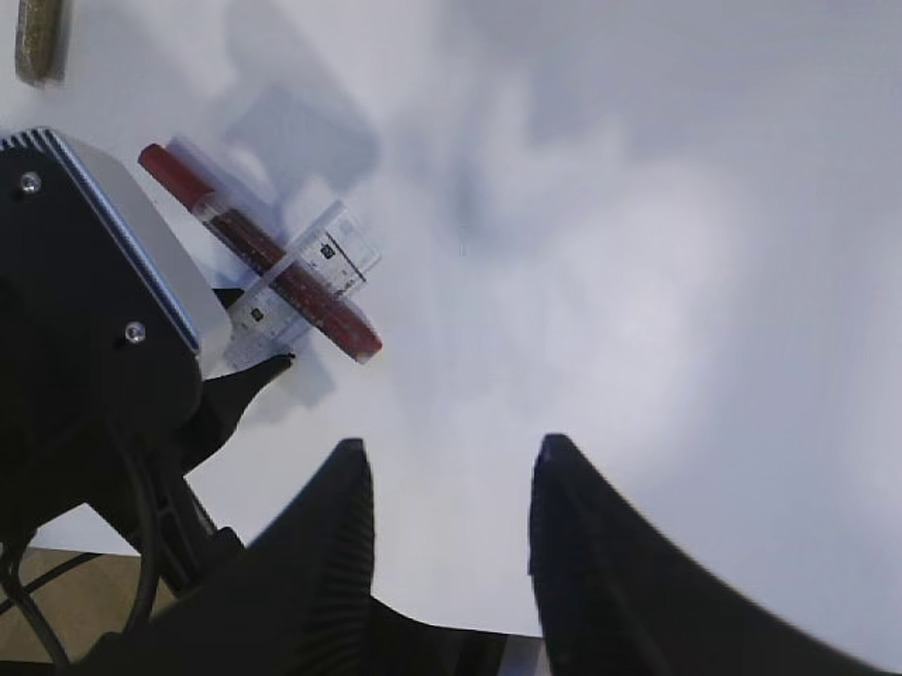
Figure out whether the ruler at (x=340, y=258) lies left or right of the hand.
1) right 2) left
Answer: 2) left
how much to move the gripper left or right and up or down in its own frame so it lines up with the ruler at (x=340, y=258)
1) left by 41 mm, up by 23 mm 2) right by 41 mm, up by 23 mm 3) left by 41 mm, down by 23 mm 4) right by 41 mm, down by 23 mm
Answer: 3) left by 41 mm, down by 23 mm
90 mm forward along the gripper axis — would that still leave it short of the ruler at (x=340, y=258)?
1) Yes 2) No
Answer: 1) Yes
